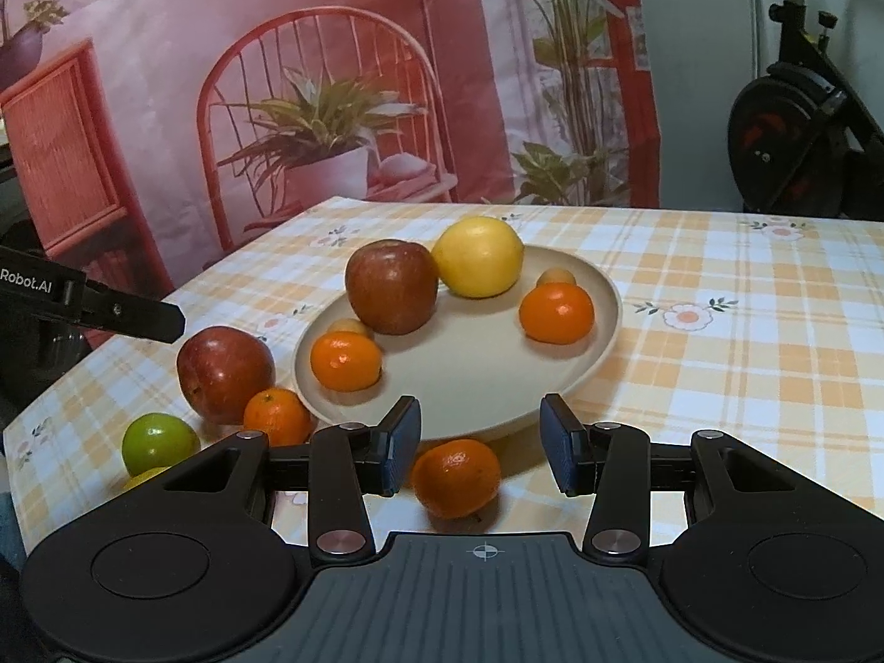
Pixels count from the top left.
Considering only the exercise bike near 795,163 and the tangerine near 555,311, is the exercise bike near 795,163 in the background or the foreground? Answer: The background
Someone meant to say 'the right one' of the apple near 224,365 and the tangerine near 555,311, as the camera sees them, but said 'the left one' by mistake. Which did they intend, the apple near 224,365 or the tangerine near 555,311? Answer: The tangerine
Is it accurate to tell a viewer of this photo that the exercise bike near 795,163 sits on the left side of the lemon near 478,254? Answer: No
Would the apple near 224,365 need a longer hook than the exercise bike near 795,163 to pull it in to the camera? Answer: No
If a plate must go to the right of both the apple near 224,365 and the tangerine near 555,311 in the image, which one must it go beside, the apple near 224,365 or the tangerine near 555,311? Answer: The tangerine
